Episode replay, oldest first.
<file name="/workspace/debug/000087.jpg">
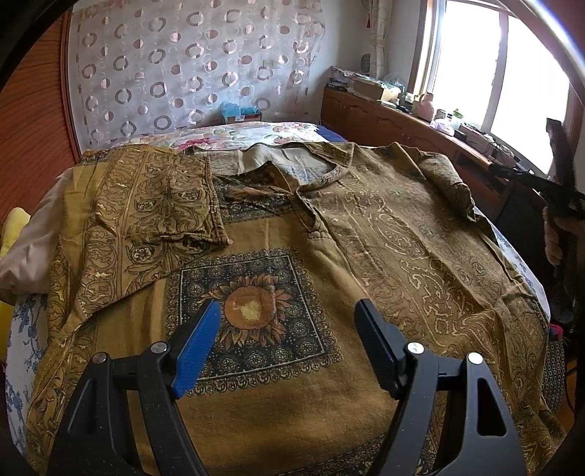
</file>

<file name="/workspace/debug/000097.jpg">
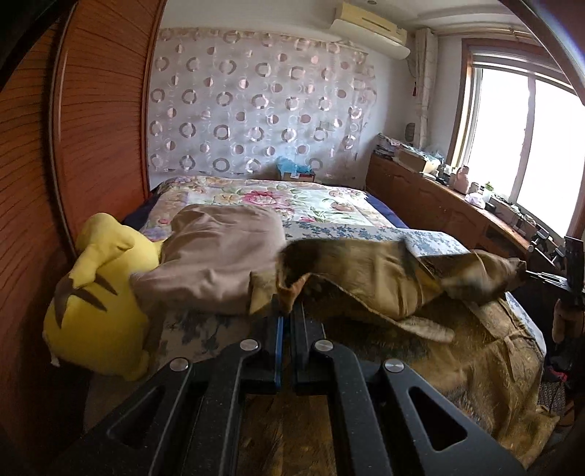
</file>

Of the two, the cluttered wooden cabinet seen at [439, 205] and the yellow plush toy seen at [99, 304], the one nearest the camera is the yellow plush toy.
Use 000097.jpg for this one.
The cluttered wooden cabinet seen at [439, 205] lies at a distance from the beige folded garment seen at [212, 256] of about 174 centimetres.
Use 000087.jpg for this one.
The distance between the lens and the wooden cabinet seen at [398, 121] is 127 centimetres.
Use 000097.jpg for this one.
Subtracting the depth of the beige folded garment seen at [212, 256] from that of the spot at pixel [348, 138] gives 177 centimetres.
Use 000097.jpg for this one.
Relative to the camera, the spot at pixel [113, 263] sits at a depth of 37 centimetres.
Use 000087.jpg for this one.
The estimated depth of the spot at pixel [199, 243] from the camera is 17 centimetres.
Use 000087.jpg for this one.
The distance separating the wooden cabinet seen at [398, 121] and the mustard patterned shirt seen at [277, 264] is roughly 162 centimetres.
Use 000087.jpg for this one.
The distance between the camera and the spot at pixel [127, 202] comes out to 17 centimetres.
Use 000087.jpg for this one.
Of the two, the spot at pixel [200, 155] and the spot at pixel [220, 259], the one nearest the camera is the spot at pixel [220, 259].
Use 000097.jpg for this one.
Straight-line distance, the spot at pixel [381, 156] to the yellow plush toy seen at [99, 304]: 245 centimetres.
